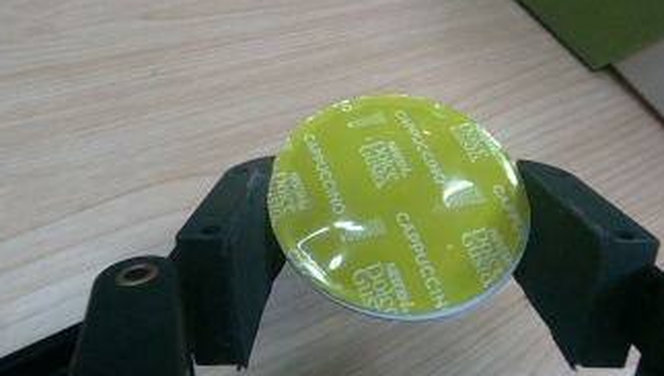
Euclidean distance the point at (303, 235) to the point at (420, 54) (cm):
16
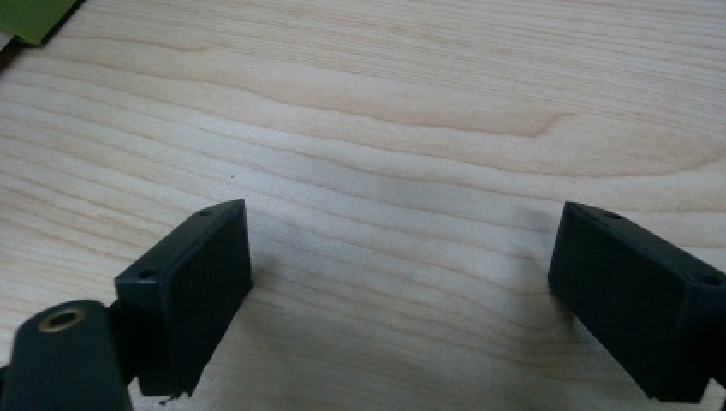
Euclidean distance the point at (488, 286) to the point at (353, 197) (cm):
5
